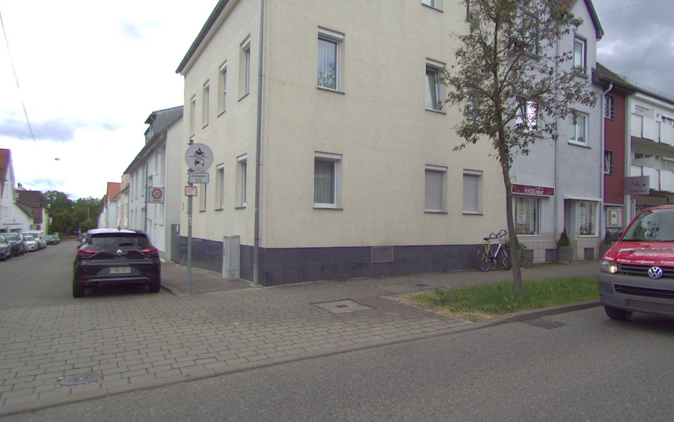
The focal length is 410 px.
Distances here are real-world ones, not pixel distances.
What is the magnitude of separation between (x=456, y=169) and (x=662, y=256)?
7.05 m

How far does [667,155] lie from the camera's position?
2844cm

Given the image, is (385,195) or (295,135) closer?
(295,135)

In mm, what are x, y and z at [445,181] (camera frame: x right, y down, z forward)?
(3306, -850, 12585)

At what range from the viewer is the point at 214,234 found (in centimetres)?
1258

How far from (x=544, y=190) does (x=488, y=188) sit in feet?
11.3

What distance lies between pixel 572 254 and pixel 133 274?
16.2 metres

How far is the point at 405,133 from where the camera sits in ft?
38.2

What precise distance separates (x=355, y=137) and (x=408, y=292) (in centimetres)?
429

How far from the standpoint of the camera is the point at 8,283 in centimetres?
1015

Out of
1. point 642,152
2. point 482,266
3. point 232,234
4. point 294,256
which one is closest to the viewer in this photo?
point 294,256

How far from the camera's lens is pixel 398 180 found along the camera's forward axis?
11530 millimetres

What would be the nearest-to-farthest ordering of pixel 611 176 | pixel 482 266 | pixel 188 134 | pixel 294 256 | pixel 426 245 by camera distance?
pixel 294 256
pixel 426 245
pixel 482 266
pixel 188 134
pixel 611 176

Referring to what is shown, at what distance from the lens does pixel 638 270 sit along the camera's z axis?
6.34m

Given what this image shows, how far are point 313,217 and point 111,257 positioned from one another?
4.52 meters

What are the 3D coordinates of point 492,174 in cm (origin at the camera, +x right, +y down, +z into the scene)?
(516, -115, 1376)

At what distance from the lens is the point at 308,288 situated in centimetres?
855

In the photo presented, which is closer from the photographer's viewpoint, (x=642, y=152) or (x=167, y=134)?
(x=167, y=134)

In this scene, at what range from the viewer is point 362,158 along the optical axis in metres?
10.8

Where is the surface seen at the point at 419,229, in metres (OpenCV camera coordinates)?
(2.38, 0.53, 11.92)

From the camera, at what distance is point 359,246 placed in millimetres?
10740

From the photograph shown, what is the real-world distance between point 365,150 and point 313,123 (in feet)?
5.40
